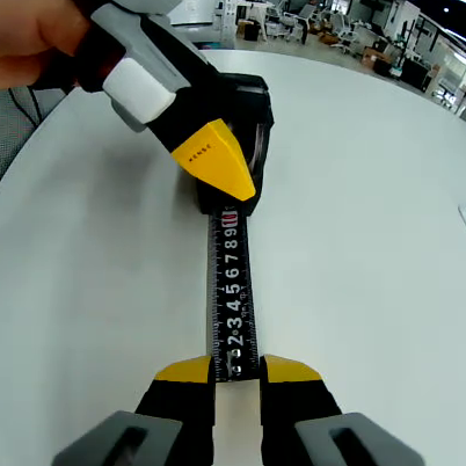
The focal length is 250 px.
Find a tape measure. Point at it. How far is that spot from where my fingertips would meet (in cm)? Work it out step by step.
Where the fingertips would meet: pixel (247, 353), depth: about 12.5 cm
Tape measure: pixel (231, 296), depth: about 13.2 cm
Forward = object depth - fingertip depth = 13.2 - 12.5 = 0.7 cm
Right of the fingertips: about -0.9 cm
Down from the fingertips: about -3.2 cm
Distance = sqrt(forward^2 + right^2 + down^2) = sqrt(0.7^2 + (-0.9)^2 + (-3.2)^2) = 3.4 cm
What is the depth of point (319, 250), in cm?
16.8
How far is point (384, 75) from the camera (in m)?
2.895
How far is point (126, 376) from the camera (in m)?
0.114
